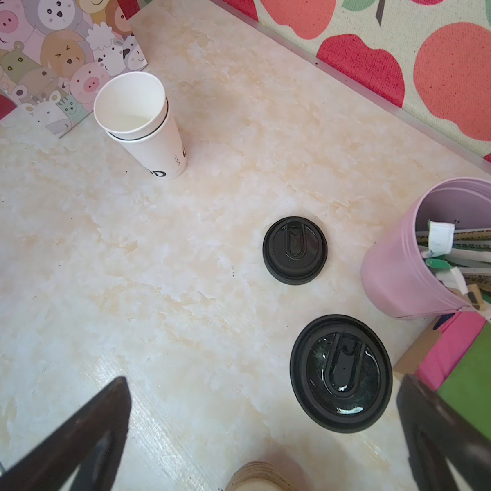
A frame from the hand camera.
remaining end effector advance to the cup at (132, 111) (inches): 12.8
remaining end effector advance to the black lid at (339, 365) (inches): 4.0
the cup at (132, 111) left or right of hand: left
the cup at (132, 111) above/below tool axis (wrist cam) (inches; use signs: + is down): -2.5
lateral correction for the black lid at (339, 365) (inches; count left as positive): -2.6
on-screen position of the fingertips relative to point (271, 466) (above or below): above
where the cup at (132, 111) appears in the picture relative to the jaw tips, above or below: above
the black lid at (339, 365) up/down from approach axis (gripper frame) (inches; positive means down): 4.3
